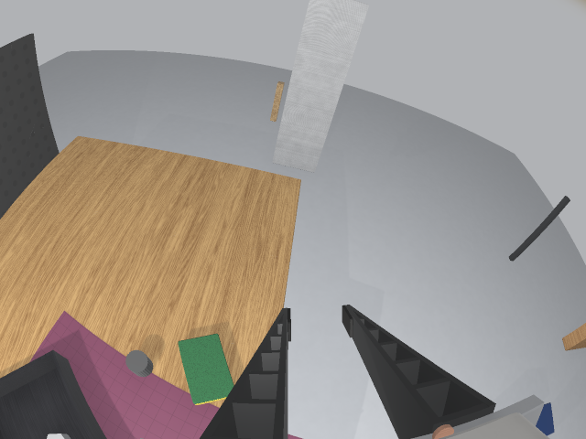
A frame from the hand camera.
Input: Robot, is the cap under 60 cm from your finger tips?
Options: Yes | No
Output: Yes
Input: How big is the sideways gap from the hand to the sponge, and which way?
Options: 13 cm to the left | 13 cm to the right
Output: 13 cm to the left
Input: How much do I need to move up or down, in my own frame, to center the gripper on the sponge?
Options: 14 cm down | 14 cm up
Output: 14 cm down
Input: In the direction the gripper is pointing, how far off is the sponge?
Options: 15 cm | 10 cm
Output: 15 cm
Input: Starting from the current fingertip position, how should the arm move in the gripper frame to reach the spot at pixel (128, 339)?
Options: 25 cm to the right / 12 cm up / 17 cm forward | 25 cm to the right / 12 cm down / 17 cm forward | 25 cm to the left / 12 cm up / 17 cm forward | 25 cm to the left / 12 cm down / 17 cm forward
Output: 25 cm to the left / 12 cm down / 17 cm forward
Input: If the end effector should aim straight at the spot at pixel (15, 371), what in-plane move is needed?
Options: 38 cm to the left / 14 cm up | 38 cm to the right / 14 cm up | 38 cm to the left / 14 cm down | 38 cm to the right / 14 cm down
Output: 38 cm to the left / 14 cm down
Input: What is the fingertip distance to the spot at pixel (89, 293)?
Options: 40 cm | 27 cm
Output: 40 cm
